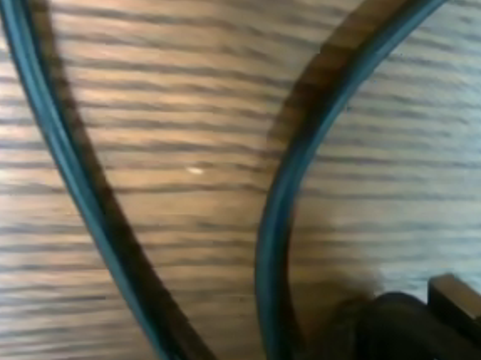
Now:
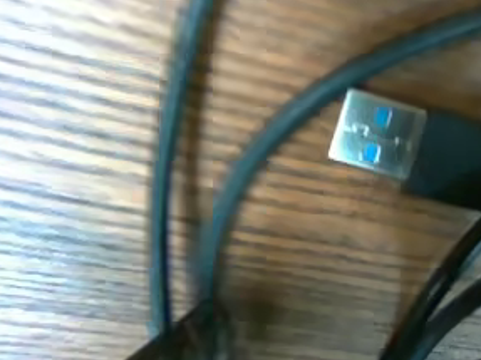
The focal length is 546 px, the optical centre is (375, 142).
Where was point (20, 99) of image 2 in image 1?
out of view
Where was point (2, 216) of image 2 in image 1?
out of view
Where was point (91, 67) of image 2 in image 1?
out of view
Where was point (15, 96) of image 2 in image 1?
out of view
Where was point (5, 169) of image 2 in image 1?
out of view
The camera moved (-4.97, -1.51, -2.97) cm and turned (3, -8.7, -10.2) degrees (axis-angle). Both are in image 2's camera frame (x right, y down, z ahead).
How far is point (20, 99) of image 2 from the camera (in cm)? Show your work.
Match in image 1: out of view, so can't triangulate
Depth: about 8.3 cm
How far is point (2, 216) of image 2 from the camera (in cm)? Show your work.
Match in image 1: out of view, so can't triangulate
Depth: about 8.8 cm
